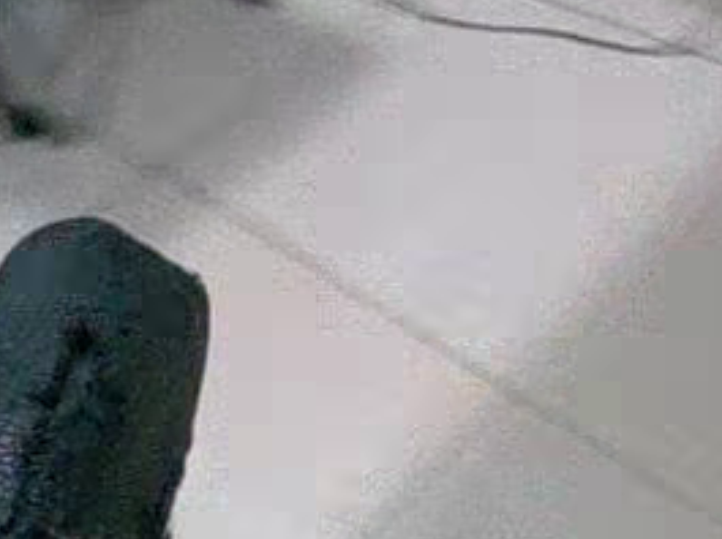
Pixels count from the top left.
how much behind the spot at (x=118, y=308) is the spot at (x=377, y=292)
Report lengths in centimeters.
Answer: 104.8 centimetres
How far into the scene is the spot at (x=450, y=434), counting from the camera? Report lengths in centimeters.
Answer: 100.3 centimetres
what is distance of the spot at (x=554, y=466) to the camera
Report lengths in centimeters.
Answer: 96.2 centimetres
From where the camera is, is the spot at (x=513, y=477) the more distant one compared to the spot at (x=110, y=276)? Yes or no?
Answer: yes
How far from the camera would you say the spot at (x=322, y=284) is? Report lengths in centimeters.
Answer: 115.1 centimetres
